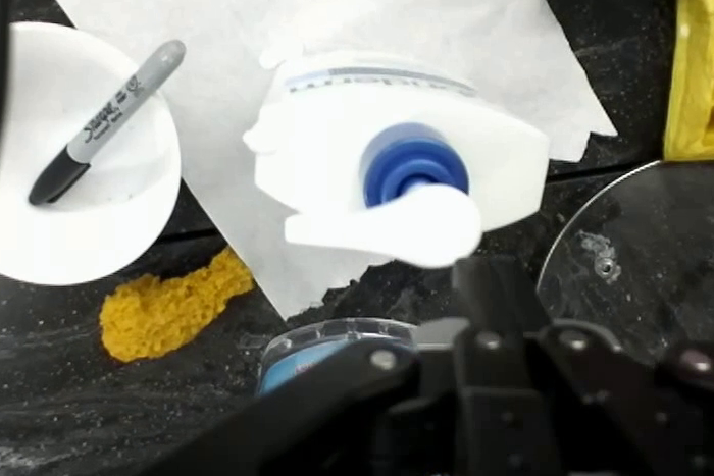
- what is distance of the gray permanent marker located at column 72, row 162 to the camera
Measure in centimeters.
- 34.6 cm
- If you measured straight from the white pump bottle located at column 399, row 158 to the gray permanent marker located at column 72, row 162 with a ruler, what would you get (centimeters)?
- 19.8 cm
